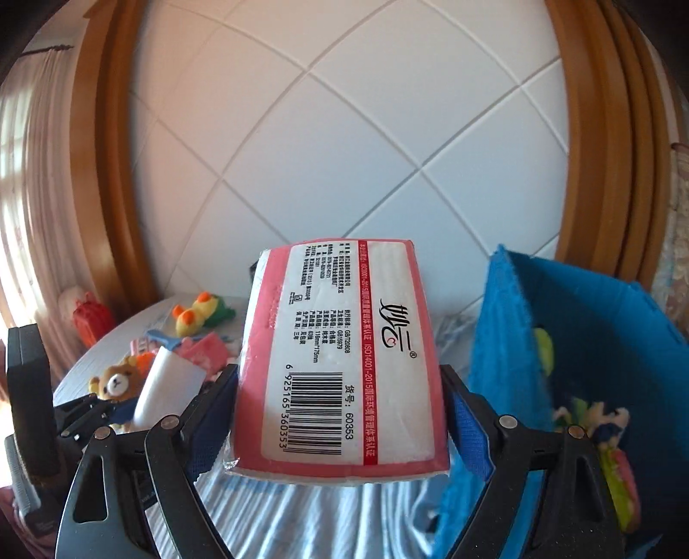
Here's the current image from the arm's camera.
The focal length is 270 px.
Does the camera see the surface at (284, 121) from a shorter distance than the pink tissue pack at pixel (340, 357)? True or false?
False
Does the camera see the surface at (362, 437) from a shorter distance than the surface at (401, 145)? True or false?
True
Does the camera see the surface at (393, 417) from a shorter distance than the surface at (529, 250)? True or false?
True
